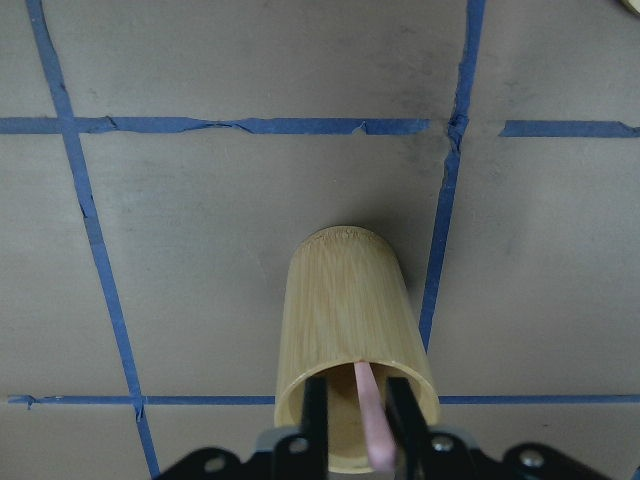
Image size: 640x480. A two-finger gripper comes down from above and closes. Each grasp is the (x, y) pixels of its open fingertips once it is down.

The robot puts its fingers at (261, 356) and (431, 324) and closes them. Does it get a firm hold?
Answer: Yes

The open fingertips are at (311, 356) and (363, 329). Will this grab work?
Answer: No

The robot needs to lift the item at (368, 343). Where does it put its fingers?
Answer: [[265, 376], [416, 307]]

